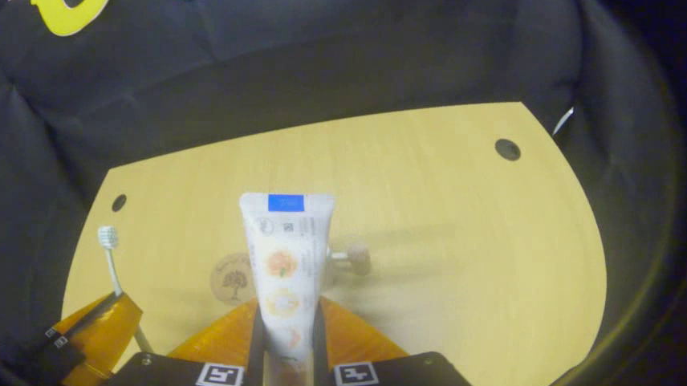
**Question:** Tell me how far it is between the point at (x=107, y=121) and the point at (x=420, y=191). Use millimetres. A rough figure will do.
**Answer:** 678 millimetres.

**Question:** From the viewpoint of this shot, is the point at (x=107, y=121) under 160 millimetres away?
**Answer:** No.

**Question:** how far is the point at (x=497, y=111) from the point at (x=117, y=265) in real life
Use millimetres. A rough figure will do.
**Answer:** 910 millimetres.

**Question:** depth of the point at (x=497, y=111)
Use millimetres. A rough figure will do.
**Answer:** 502 millimetres.

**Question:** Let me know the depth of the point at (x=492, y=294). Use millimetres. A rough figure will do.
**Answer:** 286 millimetres.

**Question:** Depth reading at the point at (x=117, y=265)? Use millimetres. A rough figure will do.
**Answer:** 335 millimetres.

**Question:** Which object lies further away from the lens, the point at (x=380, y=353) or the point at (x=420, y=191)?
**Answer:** The point at (x=420, y=191).

